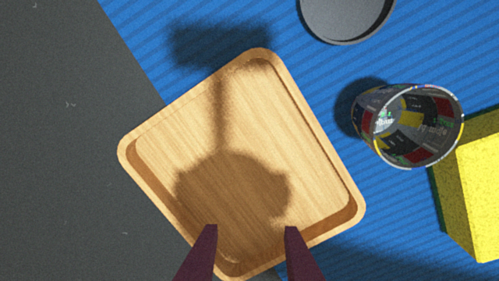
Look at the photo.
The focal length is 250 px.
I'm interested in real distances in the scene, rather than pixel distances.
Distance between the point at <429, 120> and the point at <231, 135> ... 0.137 m
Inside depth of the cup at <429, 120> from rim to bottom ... 0.052 m
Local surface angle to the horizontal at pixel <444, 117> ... 87 deg
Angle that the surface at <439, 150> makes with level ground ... 89 deg
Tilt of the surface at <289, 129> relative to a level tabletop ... 0 deg
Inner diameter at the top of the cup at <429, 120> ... 0.047 m
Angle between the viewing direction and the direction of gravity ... 17 deg
